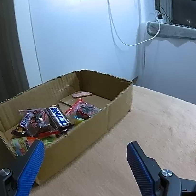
How far is the tan table near (107, 193) from where the picture was taken?
a. 16 centimetres b. 8 centimetres
a
How far does pixel (21, 106) sit from the tan table near (107, 193)?
a. 24 centimetres b. 35 centimetres
a
Identify the one closer to the camera: pixel (77, 190) or pixel (35, 24).
a. pixel (35, 24) b. pixel (77, 190)
b
From the camera, how far is pixel (173, 50)?
a. 114 centimetres b. 192 centimetres c. 68 centimetres
c
If I'm looking through this camera, how far away is pixel (21, 106)?
a. 29 centimetres b. 62 centimetres c. 132 centimetres
a
